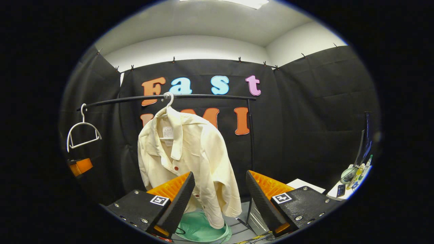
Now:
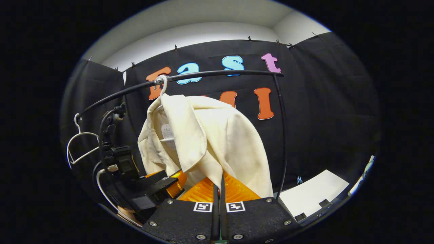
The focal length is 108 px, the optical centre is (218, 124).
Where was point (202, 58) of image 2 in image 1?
[194, 75]
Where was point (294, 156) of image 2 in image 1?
[268, 167]
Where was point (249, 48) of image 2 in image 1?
[236, 69]
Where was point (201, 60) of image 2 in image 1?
[193, 76]
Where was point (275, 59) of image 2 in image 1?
[257, 81]
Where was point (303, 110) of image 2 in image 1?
[278, 128]
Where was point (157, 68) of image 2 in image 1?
[153, 77]
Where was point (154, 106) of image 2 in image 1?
[160, 113]
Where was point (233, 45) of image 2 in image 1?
[224, 65]
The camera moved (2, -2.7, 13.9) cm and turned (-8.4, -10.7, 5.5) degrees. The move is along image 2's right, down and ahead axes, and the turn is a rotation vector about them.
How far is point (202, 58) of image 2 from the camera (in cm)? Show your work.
Match in image 1: (194, 75)
Lens distortion: too large to triangulate
Depth by eye ~ 83.7 cm
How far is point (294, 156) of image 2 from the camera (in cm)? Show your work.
Match in image 1: (268, 167)
Lens distortion: too large to triangulate
Depth by eye ~ 92.2 cm
